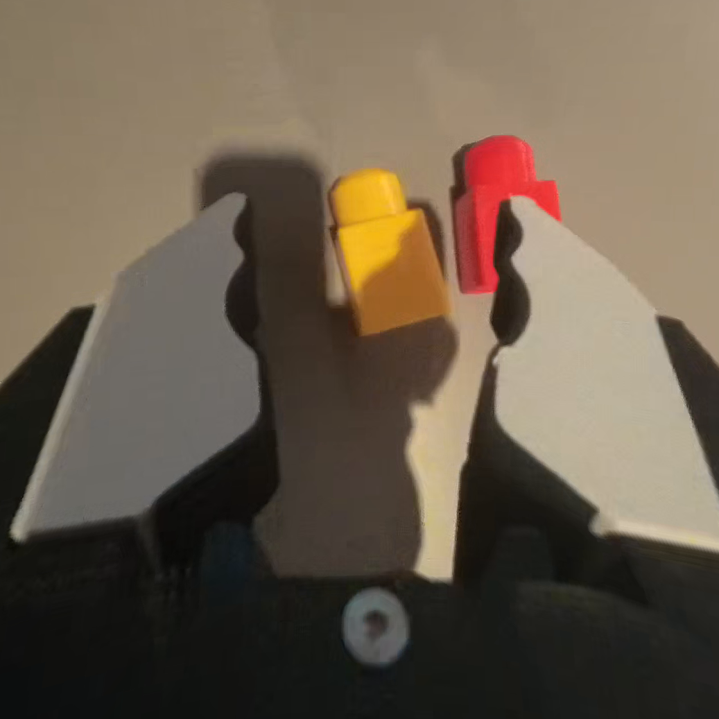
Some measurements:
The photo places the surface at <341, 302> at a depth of twenty-two centimetres.
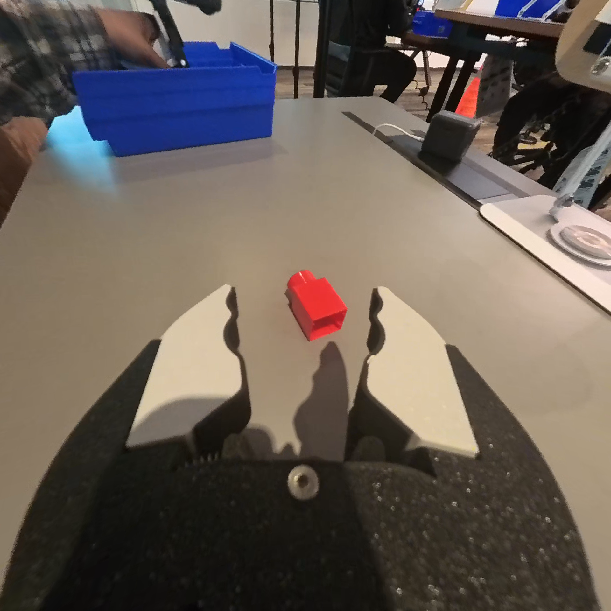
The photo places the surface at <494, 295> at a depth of twenty-seven centimetres.
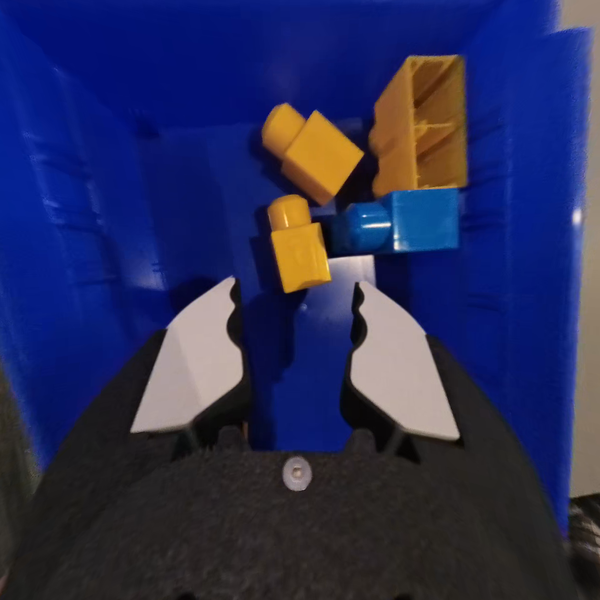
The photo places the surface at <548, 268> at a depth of twelve centimetres.
